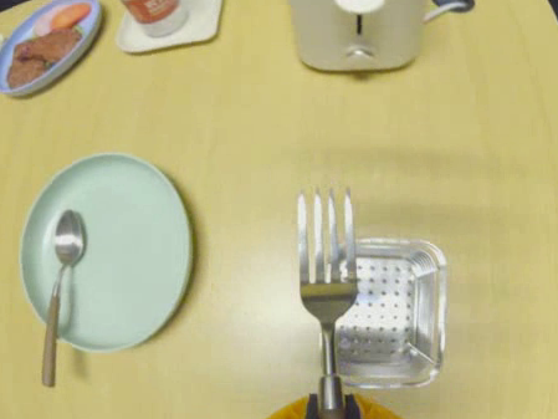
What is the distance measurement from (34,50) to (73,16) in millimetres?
85

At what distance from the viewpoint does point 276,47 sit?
419 millimetres

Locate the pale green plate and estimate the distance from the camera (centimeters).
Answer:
(131, 246), 37.0 centimeters

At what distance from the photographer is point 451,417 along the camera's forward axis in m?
0.283

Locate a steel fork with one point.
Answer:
(327, 259)

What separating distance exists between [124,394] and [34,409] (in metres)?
0.154

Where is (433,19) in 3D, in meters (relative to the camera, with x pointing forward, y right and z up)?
(0.395, 0.170, 0.260)

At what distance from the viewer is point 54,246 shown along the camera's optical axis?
0.383 meters

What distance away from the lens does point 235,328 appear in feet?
1.111

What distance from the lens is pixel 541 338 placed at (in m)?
0.291

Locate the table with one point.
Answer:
(242, 115)

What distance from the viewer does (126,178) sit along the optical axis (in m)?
0.385

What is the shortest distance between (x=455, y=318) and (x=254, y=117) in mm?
291

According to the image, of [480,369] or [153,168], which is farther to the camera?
[153,168]

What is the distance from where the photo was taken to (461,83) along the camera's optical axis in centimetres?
37.5

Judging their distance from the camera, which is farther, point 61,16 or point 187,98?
point 61,16

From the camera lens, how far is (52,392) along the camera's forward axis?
347 mm

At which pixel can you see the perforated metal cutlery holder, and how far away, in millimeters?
(405, 312), 312 millimeters

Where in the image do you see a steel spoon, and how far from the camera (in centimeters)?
[59,289], 35.0 centimeters

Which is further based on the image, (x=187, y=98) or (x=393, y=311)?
(x=187, y=98)

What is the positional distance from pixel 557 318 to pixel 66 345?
0.494 metres

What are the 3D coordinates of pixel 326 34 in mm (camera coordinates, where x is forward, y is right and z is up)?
(326, 37, 181)
